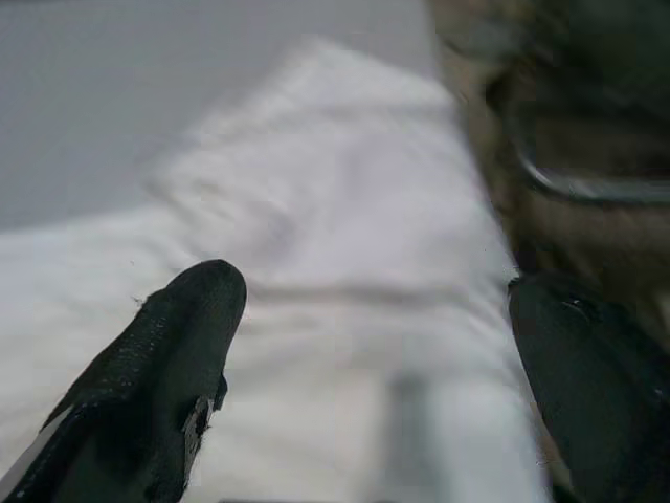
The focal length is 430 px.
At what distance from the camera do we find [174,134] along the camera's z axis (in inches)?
10.77

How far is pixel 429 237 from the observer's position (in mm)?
213

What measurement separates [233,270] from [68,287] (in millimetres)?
146

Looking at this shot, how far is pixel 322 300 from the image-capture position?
0.650ft

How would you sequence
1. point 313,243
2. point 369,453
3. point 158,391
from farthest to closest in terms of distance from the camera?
1. point 313,243
2. point 369,453
3. point 158,391

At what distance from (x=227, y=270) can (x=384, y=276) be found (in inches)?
4.56

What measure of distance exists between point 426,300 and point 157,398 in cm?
15.2

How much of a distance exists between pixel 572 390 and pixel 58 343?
0.641 ft

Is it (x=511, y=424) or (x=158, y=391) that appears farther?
(x=511, y=424)

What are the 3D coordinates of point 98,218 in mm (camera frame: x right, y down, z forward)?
(-131, -18, 233)

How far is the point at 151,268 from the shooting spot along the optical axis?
0.689ft

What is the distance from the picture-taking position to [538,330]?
0.088 metres

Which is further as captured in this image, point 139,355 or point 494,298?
point 494,298

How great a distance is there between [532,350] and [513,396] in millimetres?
92

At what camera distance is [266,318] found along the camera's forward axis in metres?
0.193

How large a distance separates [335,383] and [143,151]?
0.192m

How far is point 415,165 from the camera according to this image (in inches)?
9.31

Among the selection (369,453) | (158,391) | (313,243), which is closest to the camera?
(158,391)

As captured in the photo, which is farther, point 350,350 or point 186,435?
point 350,350

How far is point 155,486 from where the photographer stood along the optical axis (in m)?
0.064

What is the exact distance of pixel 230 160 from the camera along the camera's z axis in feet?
0.831

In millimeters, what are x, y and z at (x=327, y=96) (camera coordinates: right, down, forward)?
(-7, -101, 278)

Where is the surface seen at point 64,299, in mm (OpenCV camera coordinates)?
(-128, 22, 199)
